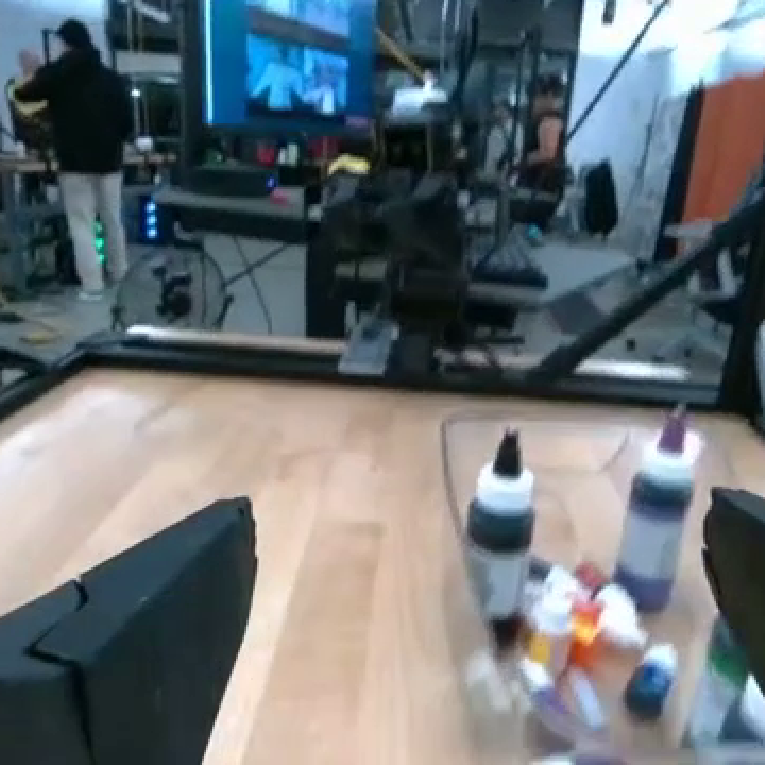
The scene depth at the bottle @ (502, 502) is 0.342 m.
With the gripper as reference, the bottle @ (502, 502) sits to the right.
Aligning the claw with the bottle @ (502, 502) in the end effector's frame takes 0.034 m right and 0.114 m down.
